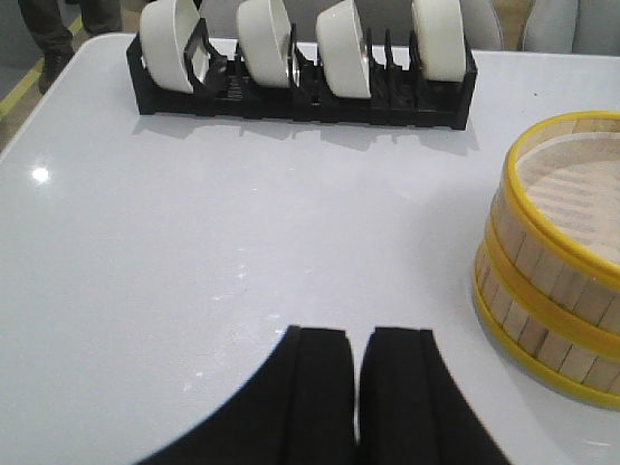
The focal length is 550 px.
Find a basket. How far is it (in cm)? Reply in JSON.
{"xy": [594, 265], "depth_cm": 34.3}
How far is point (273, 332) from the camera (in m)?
0.45
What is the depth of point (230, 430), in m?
0.08
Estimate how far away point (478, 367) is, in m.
0.44
